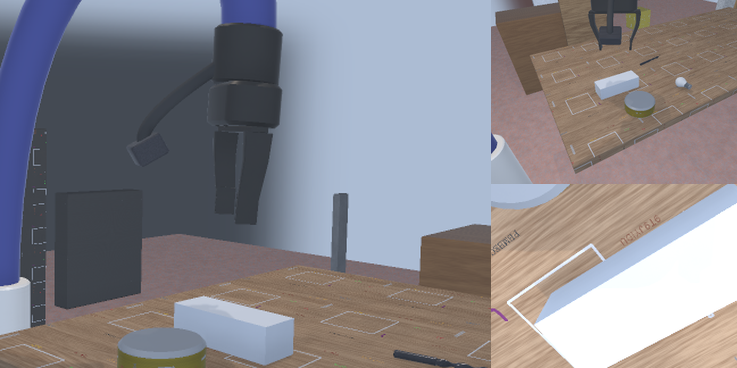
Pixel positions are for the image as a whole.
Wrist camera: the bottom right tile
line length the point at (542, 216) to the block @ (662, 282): 8.5 centimeters
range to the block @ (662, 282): 18.1 centimeters
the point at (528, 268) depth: 23.1 centimeters
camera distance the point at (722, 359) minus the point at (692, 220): 6.8 centimeters
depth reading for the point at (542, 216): 21.5 centimeters
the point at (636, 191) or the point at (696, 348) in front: The point at (636, 191)
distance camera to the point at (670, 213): 20.6 centimeters
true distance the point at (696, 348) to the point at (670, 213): 10.4 centimeters
